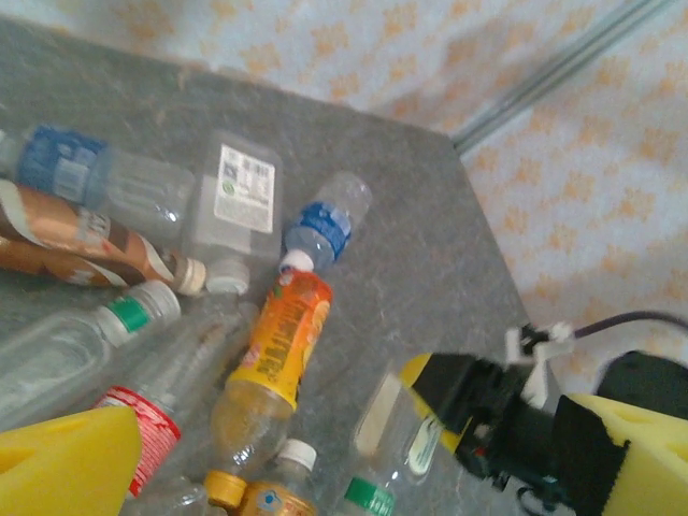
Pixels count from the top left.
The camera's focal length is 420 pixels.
From the camera's view, is it untrue that the brown-labelled bottle located at (75, 243) is not to the right of the white label located at (241, 194)?
no

Looking from the camera, should the label 'the white label located at (241, 194) is on the left of the brown-labelled bottle located at (75, 243)' be rejected?
yes

